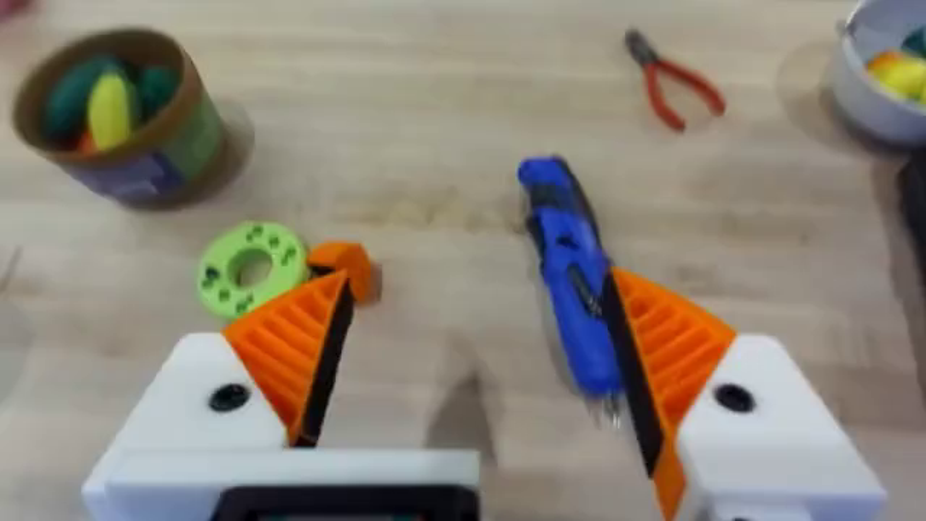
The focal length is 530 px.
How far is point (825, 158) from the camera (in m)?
0.469
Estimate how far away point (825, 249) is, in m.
0.429
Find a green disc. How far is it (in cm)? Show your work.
Position in the image: (255, 243)
Opposite edges: (198, 292), (298, 240)
Span in the image = √((298 - 198)² + (292 - 240)²) = 113 px
Actual span ≈ 8.7 cm
Distance = focal length × actual span / span in the image = 530 × 8.7 / 113 = 40.8 cm
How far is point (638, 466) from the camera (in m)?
0.367
